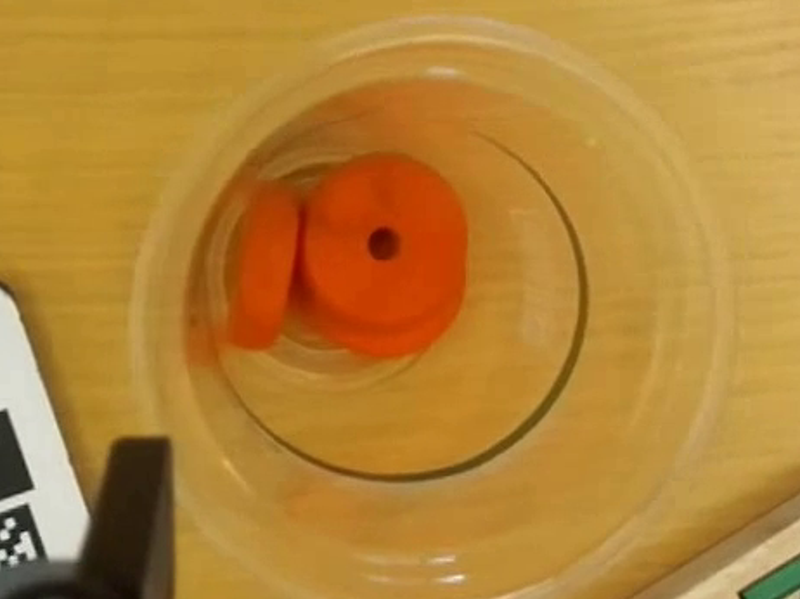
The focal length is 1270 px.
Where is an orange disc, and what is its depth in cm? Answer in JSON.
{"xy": [262, 272], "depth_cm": 28.0}
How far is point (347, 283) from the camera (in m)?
0.281
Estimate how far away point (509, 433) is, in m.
0.312
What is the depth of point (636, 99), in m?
0.305
